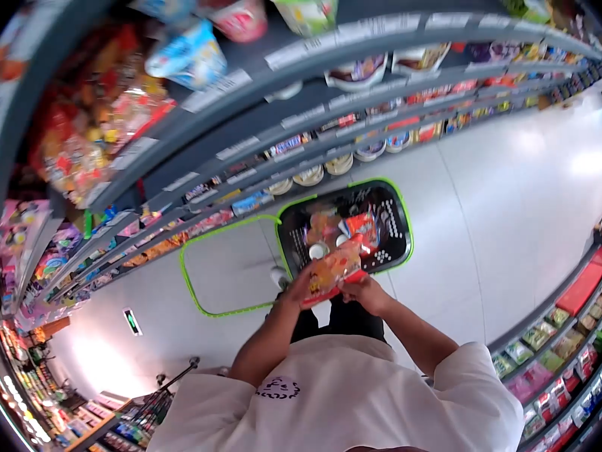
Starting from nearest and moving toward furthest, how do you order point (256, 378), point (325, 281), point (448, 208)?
point (256, 378) < point (325, 281) < point (448, 208)

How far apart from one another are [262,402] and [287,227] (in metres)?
0.748

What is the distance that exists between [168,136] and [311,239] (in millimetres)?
918

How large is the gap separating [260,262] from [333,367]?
3.225 ft

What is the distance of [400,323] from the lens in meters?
0.409

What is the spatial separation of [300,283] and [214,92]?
0.468 meters

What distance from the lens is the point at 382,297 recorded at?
440 millimetres

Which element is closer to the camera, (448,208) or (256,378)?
(256,378)

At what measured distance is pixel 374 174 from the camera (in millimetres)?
1164

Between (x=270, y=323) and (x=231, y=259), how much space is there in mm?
758

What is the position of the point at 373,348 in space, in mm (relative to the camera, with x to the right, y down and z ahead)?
(170, 291, 477)

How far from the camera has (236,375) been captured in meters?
0.349

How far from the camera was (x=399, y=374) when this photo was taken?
0.848 feet

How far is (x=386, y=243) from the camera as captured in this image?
1.038 meters

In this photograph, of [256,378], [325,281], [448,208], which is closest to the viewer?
[256,378]

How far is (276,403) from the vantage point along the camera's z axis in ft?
0.764

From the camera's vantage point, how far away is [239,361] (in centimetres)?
37.6

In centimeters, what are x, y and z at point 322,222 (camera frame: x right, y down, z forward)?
(10.8, -1.9, 116.1)

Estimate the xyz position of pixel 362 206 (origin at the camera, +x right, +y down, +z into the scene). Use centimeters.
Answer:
(29.7, -9.4, 109.3)

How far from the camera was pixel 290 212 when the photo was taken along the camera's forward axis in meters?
0.963

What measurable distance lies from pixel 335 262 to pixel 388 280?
0.856 meters
